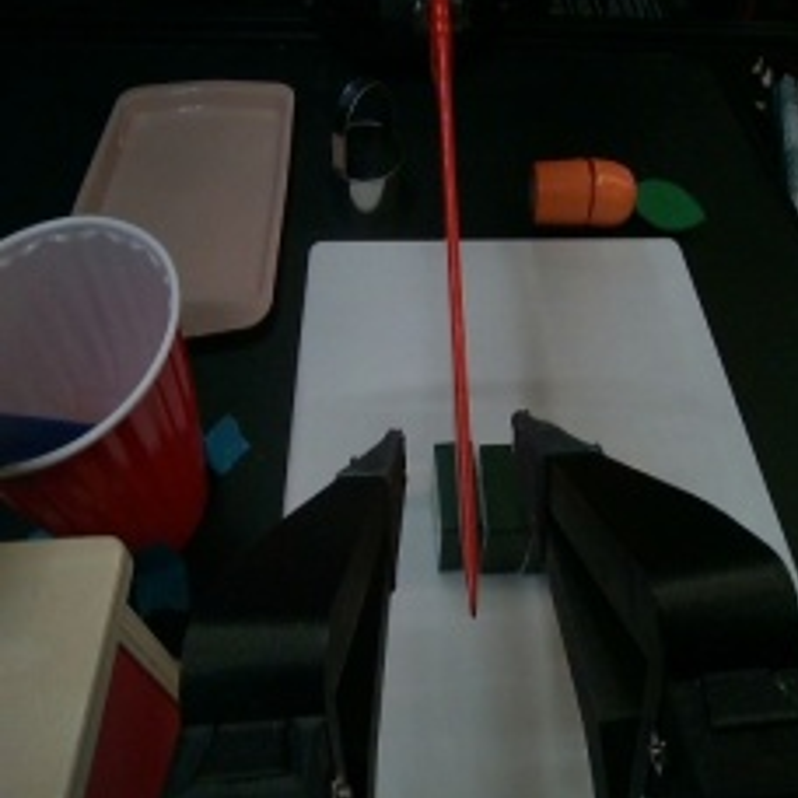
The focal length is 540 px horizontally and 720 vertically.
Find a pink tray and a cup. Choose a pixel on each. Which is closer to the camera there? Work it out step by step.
Pink tray: at (204, 166), depth: about 44.6 cm
Cup: at (92, 341), depth: about 27.2 cm
Compare the depths: 27.2 < 44.6
Answer: cup
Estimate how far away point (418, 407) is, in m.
0.341
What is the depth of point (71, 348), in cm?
26.8
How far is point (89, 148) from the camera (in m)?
0.455
